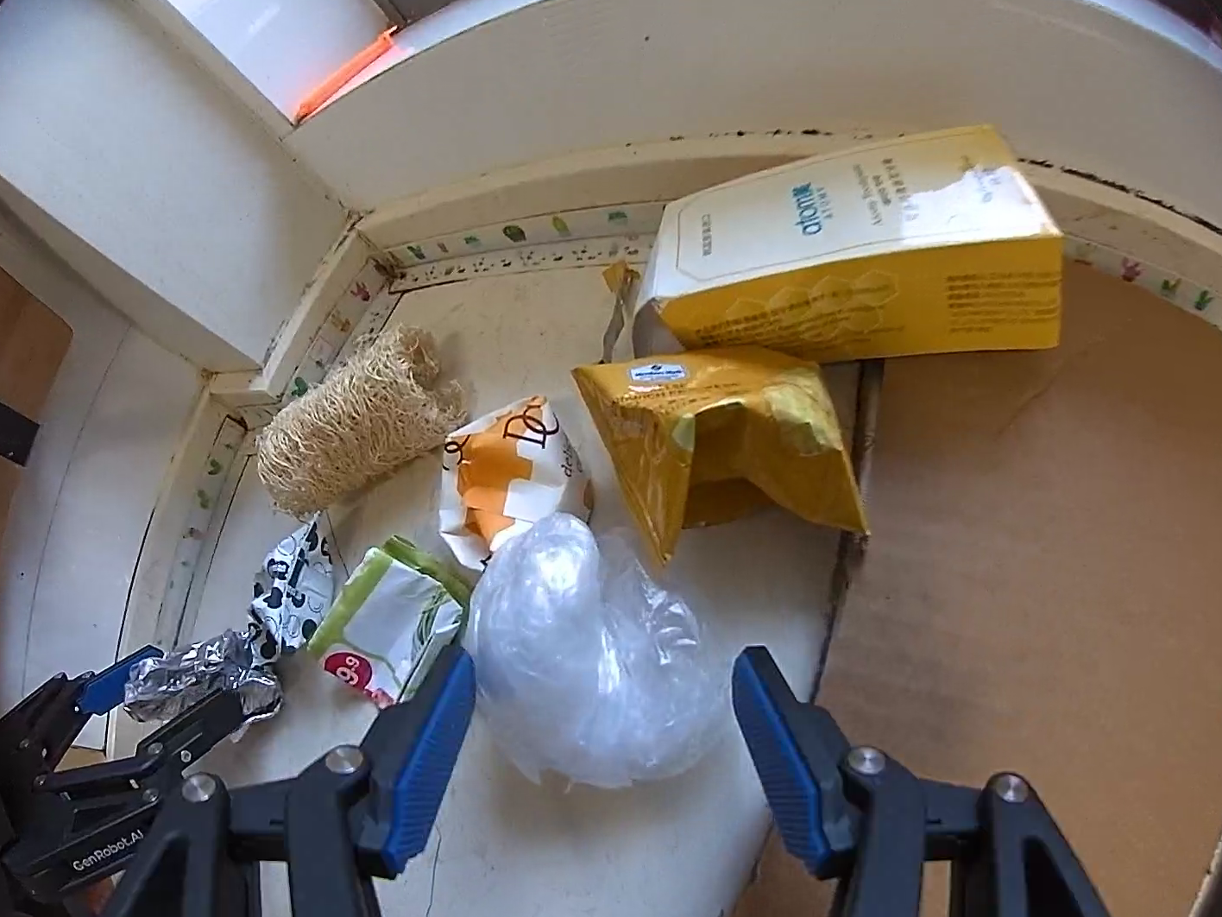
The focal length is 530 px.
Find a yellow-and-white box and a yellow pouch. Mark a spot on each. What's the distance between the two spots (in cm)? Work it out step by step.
Yellow-and-white box: pixel (851, 269), depth ≈ 11.1 cm
Yellow pouch: pixel (732, 440), depth ≈ 11.5 cm
Offset across the image ≈ 5.5 cm
Depth offset = 11.5 - 11.1 = 0.4 cm
Total distance = sqrt(offset across the image^2 + depth offset^2) = sqrt(5.5^2 + 0.4^2) = 5.5 cm
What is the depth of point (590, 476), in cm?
17.3
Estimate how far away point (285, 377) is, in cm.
22.5
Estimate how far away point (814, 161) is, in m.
0.124
